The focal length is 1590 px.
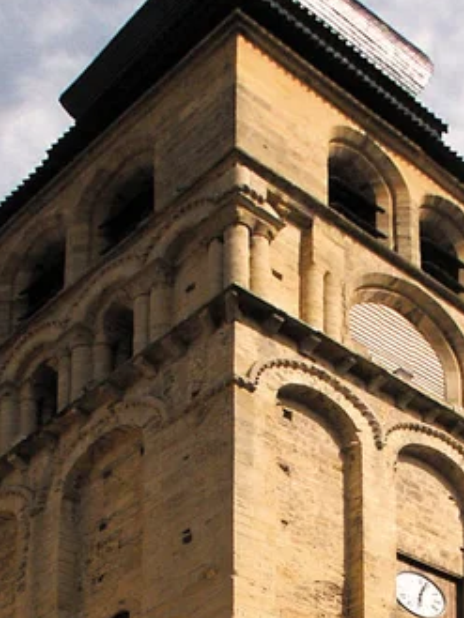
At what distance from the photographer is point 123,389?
22.1 meters

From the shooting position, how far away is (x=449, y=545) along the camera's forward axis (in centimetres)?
2222

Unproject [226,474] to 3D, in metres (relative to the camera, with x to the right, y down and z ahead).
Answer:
(-0.07, 2.03, 19.48)

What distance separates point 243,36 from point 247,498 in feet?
26.2

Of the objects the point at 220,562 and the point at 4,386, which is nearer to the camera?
the point at 220,562

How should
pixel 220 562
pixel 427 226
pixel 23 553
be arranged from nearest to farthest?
pixel 220 562, pixel 23 553, pixel 427 226

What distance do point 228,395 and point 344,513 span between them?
2.37 meters

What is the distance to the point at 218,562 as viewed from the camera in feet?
62.1

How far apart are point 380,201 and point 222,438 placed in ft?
23.5

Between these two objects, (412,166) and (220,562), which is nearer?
(220,562)

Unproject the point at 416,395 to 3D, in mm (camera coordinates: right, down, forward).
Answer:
(2598, 1218, 22371)

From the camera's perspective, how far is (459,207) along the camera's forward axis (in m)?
26.8

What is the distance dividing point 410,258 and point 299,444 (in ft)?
17.5

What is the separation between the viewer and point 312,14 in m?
25.7

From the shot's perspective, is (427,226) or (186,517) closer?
(186,517)

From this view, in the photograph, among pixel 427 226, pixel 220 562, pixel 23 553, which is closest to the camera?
pixel 220 562

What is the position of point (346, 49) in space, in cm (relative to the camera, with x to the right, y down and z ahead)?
(185, -417, 2579)

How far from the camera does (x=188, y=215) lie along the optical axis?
2297cm

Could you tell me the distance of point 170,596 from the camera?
19.5 m

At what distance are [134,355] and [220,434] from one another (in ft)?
8.19

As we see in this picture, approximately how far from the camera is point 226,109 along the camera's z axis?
2345 centimetres

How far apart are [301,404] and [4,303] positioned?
25.8ft

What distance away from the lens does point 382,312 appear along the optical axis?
24.3 meters
